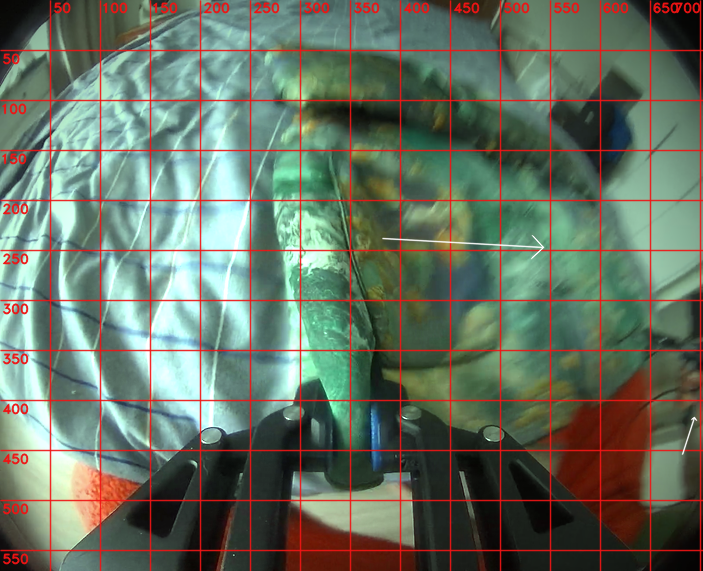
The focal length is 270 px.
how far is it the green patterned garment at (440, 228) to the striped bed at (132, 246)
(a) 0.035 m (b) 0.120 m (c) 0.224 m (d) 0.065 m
(c) 0.224 m
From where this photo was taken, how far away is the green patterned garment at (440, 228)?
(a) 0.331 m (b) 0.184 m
(b) 0.184 m
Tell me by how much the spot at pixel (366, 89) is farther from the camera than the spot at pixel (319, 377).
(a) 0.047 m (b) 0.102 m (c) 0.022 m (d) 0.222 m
(b) 0.102 m
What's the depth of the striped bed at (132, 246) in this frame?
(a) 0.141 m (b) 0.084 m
(a) 0.141 m
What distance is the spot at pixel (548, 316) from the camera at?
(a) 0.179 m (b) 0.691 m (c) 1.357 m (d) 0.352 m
(a) 0.179 m
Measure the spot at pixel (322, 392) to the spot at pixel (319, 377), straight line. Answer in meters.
0.005 m.
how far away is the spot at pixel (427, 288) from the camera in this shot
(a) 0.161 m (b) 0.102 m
(a) 0.161 m
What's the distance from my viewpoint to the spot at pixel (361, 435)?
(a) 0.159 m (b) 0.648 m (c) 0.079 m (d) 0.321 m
(c) 0.079 m
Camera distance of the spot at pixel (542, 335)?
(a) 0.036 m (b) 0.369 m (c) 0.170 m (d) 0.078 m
(c) 0.170 m
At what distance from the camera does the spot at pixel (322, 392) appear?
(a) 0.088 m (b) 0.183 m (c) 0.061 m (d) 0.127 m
(a) 0.088 m
